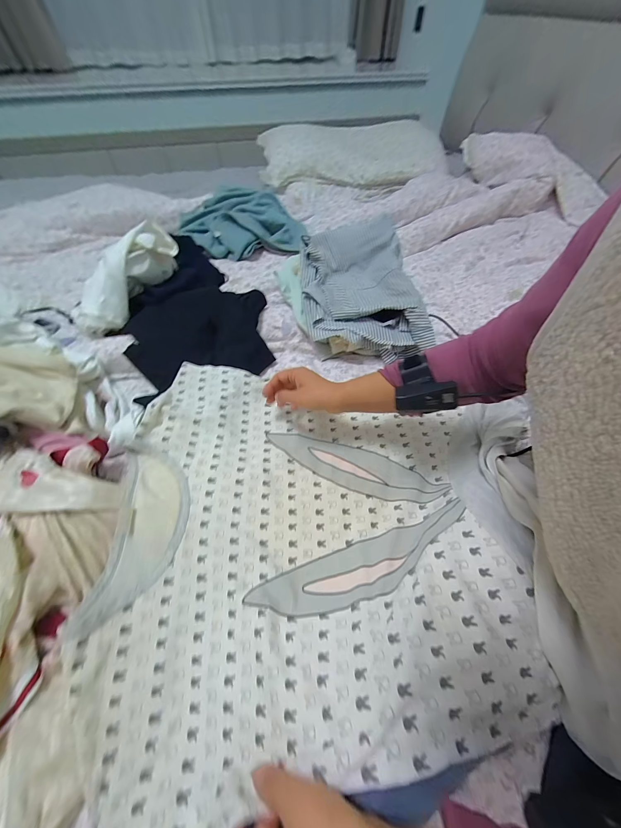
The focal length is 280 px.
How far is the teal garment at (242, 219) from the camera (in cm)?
82.8
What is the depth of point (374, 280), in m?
0.537
